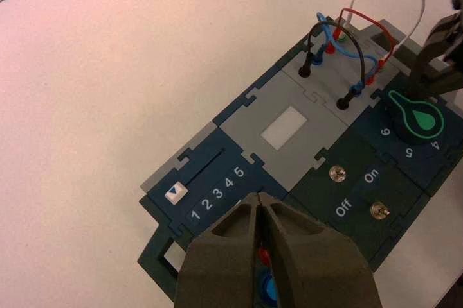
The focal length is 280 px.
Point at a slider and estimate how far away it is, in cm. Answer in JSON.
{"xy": [176, 192], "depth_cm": 27.2}
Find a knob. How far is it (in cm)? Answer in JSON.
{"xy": [422, 120], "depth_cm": 28.5}
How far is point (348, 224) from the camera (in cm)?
27.4
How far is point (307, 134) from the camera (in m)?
0.299
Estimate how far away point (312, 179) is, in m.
0.285
